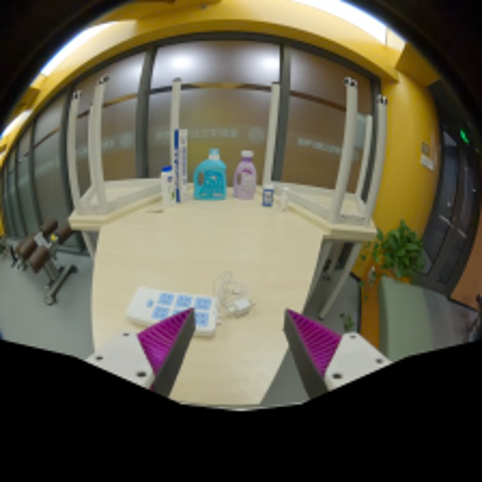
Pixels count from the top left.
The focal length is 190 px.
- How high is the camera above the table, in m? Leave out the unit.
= 0.36
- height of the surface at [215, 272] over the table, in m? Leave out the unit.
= 0.00
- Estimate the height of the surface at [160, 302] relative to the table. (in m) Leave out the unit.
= 0.03
